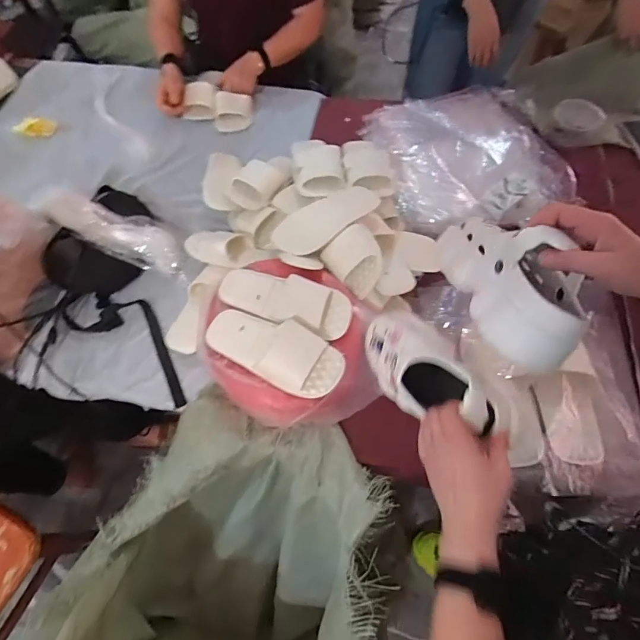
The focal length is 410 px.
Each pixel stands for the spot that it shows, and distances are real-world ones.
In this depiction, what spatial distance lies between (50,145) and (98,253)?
57.7 cm

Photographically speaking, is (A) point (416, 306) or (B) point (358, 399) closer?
(B) point (358, 399)

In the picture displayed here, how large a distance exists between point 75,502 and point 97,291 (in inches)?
34.61

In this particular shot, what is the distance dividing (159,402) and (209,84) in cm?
93.6

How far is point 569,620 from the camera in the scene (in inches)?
11.15

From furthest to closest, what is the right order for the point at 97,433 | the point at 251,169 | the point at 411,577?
1. the point at 411,577
2. the point at 97,433
3. the point at 251,169

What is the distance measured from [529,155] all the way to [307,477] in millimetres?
956

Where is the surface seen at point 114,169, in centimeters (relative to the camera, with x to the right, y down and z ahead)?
(-57.6, -42.2, 116.2)

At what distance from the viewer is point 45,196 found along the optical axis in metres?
1.012

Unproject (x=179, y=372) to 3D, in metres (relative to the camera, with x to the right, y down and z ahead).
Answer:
(-0.275, 0.103, 0.810)

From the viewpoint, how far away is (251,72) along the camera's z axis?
126.3 cm

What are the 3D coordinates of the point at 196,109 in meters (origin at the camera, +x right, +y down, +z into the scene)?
(-0.351, -0.599, 1.178)

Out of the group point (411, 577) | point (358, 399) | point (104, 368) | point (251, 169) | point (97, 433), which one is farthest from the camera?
point (411, 577)

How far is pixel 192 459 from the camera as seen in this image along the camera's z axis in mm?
769

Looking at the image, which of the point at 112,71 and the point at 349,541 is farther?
the point at 112,71

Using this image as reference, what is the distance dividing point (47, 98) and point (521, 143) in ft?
4.404

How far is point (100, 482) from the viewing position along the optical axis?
1.433 m

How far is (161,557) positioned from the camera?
3.208 ft

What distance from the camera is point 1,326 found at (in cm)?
74.3

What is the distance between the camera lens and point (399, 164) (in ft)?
3.270

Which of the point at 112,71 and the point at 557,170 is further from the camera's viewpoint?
the point at 112,71

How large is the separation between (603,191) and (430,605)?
4.165 feet

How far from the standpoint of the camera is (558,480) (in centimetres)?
67.8
